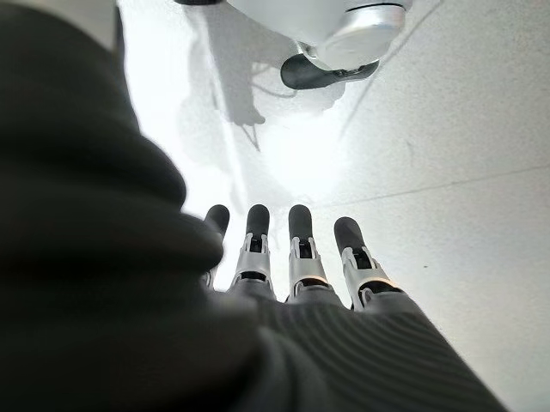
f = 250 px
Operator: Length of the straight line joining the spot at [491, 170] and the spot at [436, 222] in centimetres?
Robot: The distance is about 14.3 cm.
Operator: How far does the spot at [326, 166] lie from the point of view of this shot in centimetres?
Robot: Maybe 53.8 cm.
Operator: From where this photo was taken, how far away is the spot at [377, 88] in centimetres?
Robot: 48.6 cm, roughly.
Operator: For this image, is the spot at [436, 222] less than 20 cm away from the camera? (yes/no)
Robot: no
